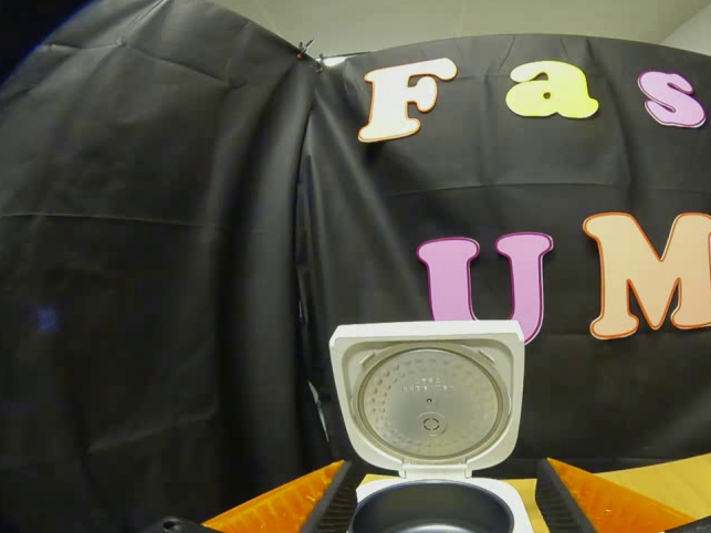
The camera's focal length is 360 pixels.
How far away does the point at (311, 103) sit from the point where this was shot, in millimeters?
963 millimeters

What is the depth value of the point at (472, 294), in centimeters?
72.9 centimeters

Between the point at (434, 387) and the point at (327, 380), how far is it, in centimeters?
47.4 centimeters

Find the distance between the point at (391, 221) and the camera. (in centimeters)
83.8 centimeters

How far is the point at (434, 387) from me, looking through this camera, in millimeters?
396 millimeters

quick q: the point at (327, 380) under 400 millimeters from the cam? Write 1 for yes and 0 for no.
0

